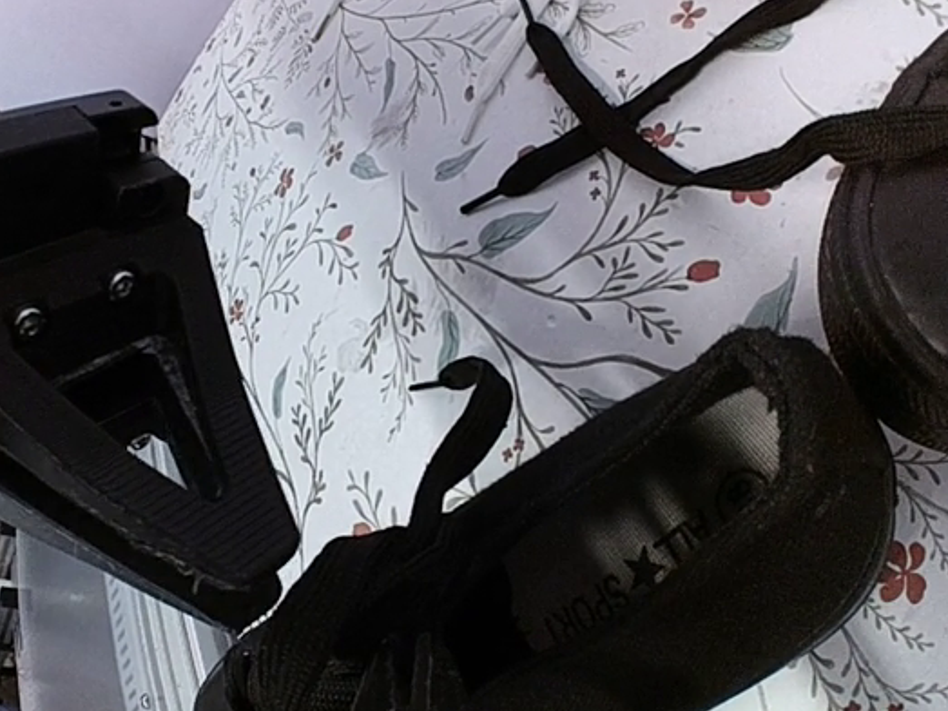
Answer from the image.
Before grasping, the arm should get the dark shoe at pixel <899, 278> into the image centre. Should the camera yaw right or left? right
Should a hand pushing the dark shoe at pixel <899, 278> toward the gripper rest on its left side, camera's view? no
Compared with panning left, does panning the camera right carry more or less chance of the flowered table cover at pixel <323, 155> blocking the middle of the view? less
